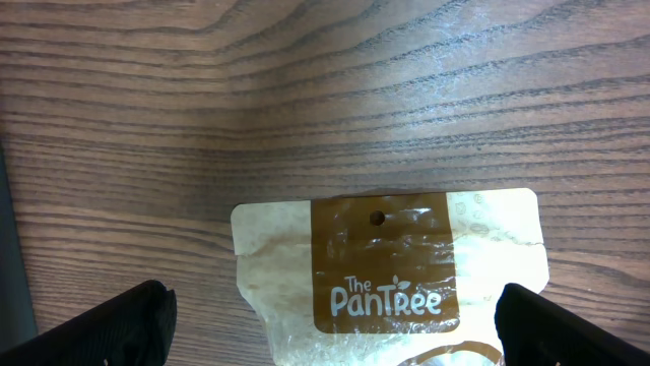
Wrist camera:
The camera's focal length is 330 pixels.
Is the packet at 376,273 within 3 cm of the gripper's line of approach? nope
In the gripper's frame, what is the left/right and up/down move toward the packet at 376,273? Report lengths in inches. 1.0 in right; 1.5 in down
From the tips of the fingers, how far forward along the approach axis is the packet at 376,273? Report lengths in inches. 2.2 in
